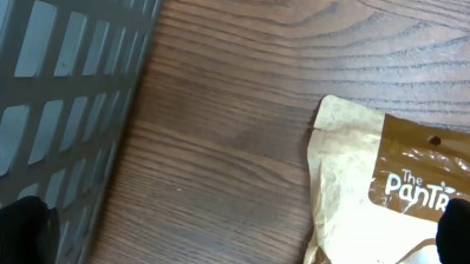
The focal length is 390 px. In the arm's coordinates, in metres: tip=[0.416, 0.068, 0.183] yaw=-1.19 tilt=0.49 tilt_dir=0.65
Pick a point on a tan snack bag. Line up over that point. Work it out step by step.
Tan snack bag: at (392, 165)
Where the gripper would land: (269, 136)
Offset right in the picture: about 0.079 m
Offset up in the picture: about -0.013 m
Picture right, in the arm's axes = (cos(yaw), sin(yaw)) = (cos(-1.19), sin(-1.19)) = (0.372, -0.928)
Picture up, in the arm's axes = (-sin(yaw), cos(yaw)) = (0.928, 0.372)
Move = offset right * picture right + offset up * picture up = 0.079 * (0.372, -0.928) + (-0.013) * (0.928, 0.372) = (0.017, -0.078) m
Goal = tip + move = (0.416, 0.068) + (0.017, -0.078) = (0.433, -0.010) m
Length of the move = sqrt(0.017^2 + (-0.078)^2) = 0.080 m
Already lined up (within 0.02 m)? 0.080 >= 0.02, so no
